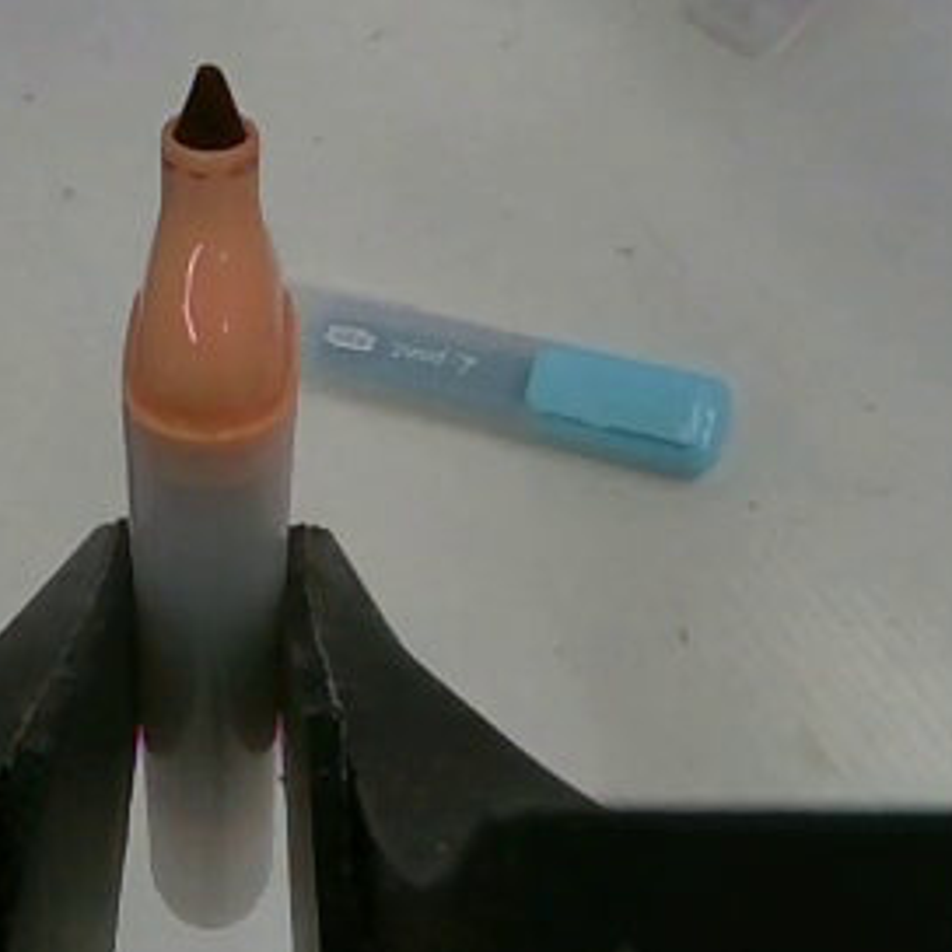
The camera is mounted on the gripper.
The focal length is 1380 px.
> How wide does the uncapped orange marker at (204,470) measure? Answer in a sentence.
I'd say 14 mm.
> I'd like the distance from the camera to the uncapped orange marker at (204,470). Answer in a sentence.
It's 113 mm away.
